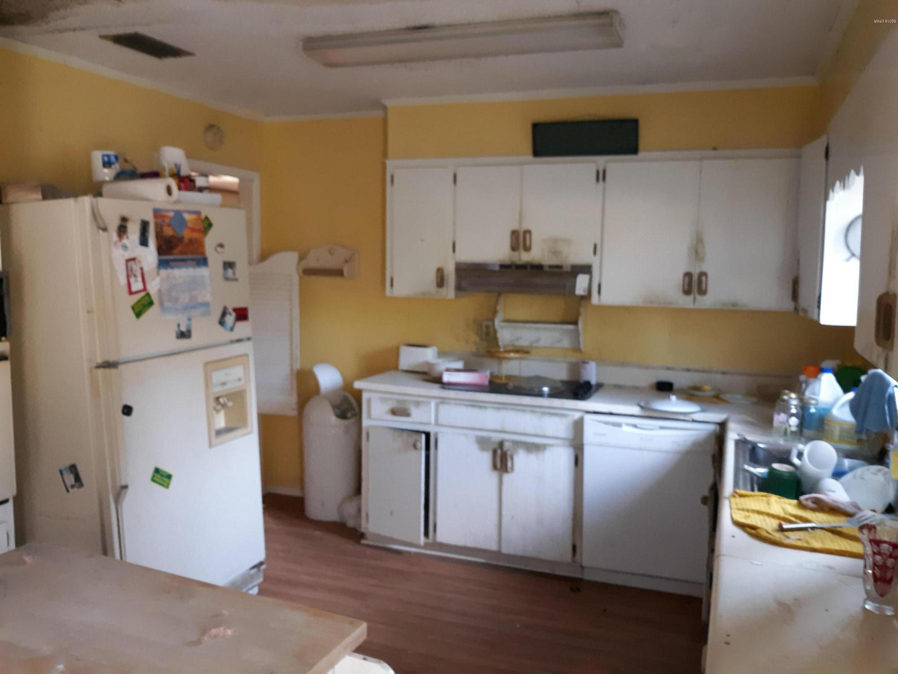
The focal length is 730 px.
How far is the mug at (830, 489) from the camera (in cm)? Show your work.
Edges: (814, 489), (850, 501)
Physical size ~ 12.1 cm
Size in pixels = sqrt((850 - 814)**2 + (501 - 489)**2) = 38 px
Distance from the camera = focal length * physical size / size in pixels = 730 * 12.1 / 38 = 232.4 cm
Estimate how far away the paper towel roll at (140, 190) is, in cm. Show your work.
Edges: (101, 190), (179, 190)
Physical size ~ 31.5 cm
Size in pixels = 179 - 101 = 78 px
Distance from the camera = focal length * physical size / size in pixels = 730 * 31.5 / 78 = 294.8 cm
